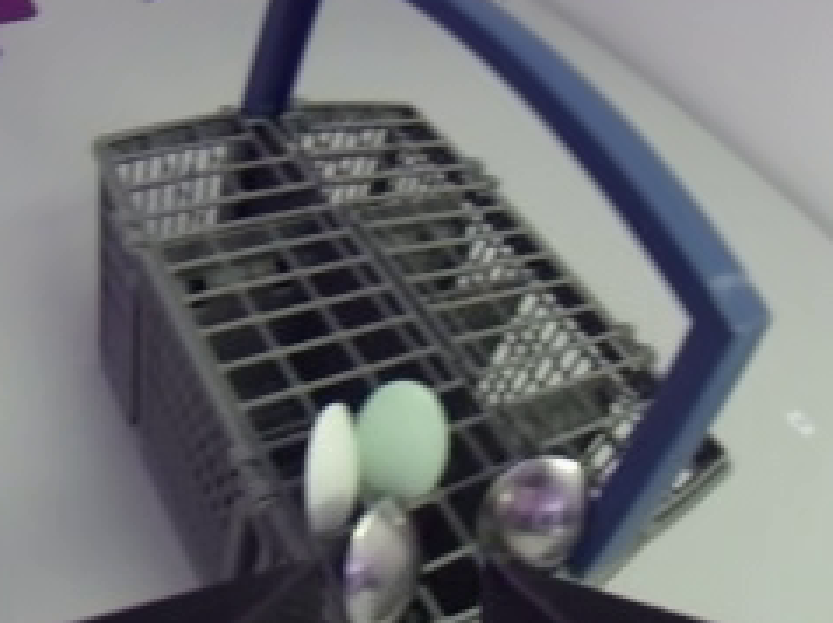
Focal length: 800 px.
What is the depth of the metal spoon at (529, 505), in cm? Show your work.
Actual size ≈ 2.8 cm
Opposite edges: (487, 491), (583, 523)
Size in the image = √((583 - 487)² + (523 - 491)²) = 101 px
Distance from the camera = focal length × actual size / size in the image = 800 × 2.8 / 101 = 22.2 cm
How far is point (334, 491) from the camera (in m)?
0.18
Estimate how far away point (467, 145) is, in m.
0.58
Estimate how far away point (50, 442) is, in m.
0.32
